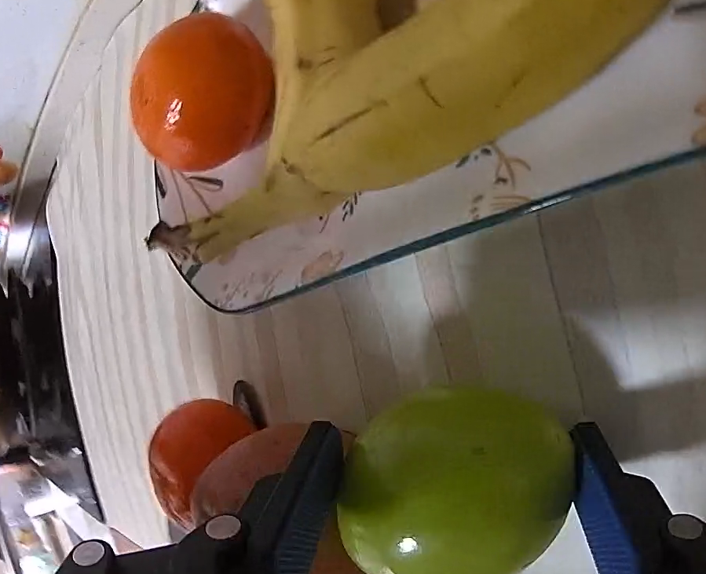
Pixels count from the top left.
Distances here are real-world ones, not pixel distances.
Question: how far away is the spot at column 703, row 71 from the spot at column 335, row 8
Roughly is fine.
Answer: approximately 10 cm

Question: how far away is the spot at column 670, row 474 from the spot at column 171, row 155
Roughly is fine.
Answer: approximately 19 cm

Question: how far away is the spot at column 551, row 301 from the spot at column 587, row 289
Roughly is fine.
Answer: approximately 1 cm

